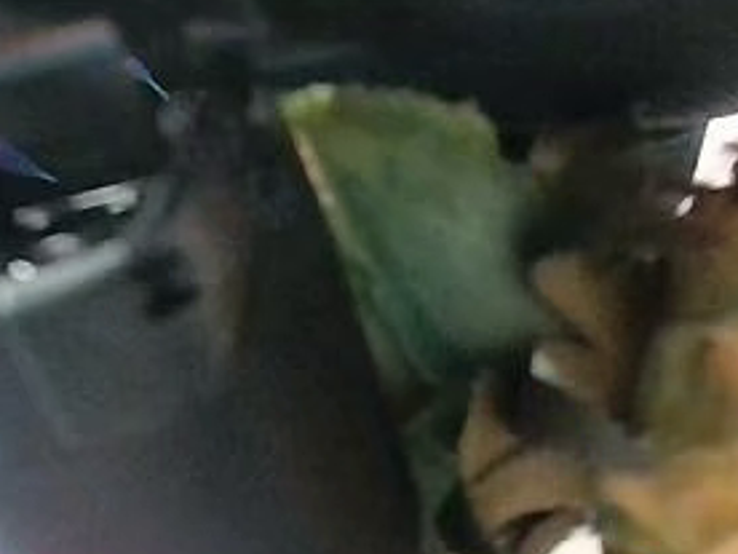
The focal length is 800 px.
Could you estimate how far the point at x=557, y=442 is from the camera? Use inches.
3.1 inches

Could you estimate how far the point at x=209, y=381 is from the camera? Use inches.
2.4 inches

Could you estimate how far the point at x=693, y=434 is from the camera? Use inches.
2.8 inches

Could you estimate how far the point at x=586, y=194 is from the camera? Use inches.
2.9 inches

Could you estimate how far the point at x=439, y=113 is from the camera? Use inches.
2.8 inches

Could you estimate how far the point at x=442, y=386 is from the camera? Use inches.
3.3 inches

